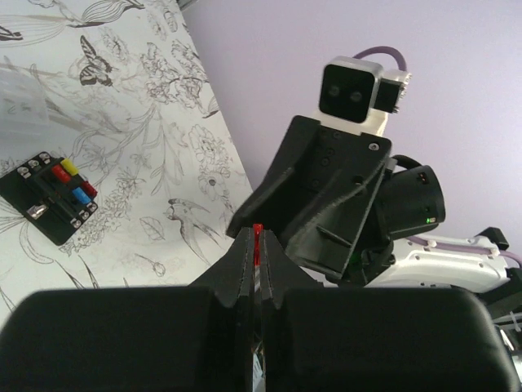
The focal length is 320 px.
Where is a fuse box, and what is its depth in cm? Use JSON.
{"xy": [51, 197], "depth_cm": 32.3}
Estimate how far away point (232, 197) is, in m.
0.696
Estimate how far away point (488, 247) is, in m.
0.396
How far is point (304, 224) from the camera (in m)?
0.163
